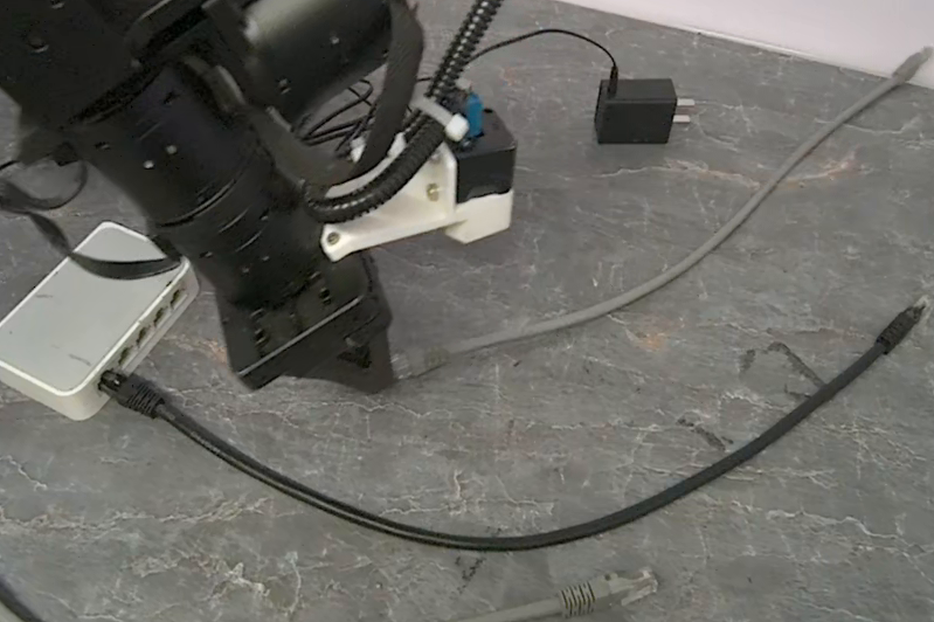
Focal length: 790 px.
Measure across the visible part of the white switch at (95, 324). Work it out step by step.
True size ≈ 7.5 cm
Endpoints: (43, 279), (139, 363)
Size in pixels = √((139 − 43)² + (363 − 279)²) = 128 px
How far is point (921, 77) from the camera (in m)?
0.595
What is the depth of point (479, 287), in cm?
46.9
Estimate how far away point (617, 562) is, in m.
0.366
